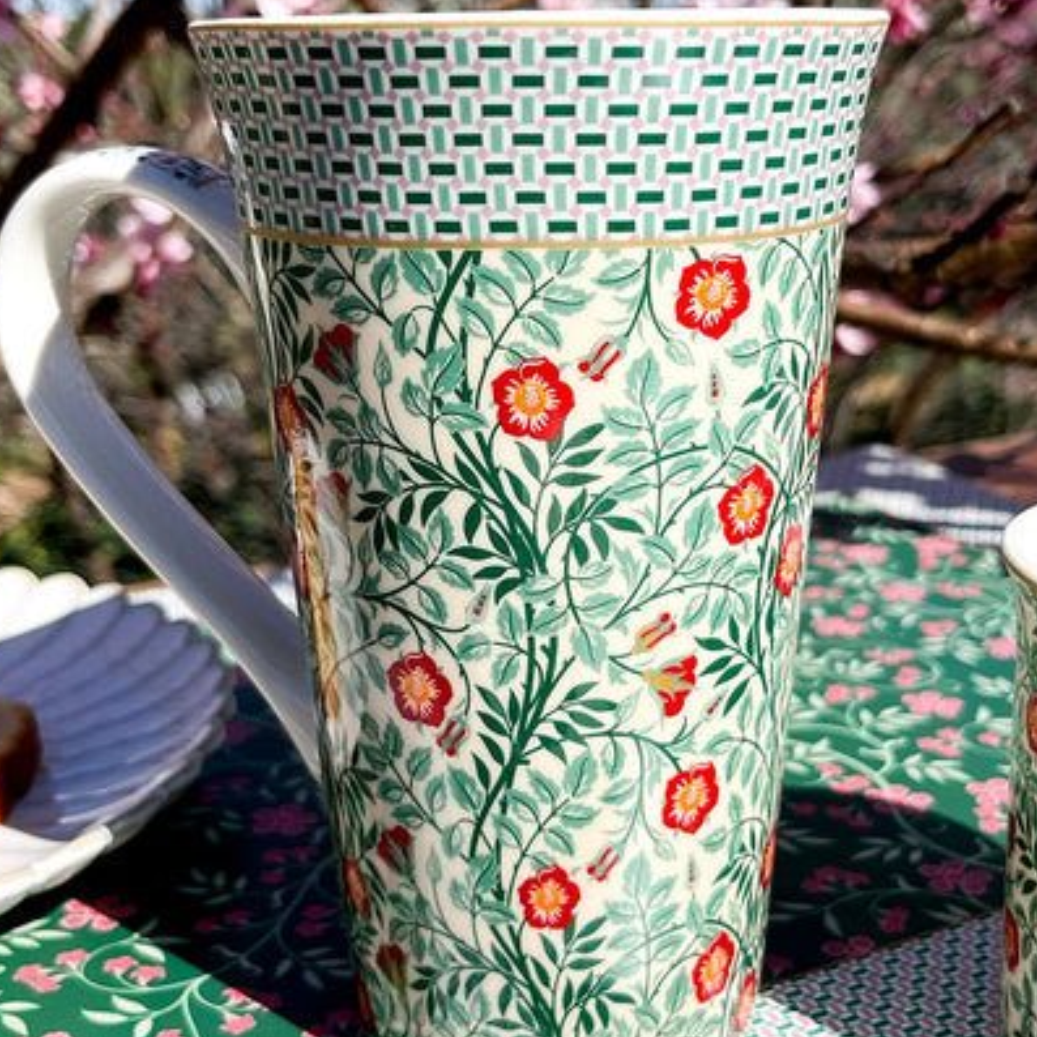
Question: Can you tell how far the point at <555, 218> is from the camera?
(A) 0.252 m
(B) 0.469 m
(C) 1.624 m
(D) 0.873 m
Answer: A

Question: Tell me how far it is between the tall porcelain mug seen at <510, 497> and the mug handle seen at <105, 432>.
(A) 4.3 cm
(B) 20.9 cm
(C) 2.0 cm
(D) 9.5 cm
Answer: D

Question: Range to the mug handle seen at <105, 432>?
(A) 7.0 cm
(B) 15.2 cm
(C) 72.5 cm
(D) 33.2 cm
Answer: D

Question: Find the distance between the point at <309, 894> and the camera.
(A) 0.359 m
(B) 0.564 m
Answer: A

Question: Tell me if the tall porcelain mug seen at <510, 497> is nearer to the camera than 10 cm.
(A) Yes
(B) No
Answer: B

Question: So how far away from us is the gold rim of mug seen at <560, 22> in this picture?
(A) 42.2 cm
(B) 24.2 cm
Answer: B

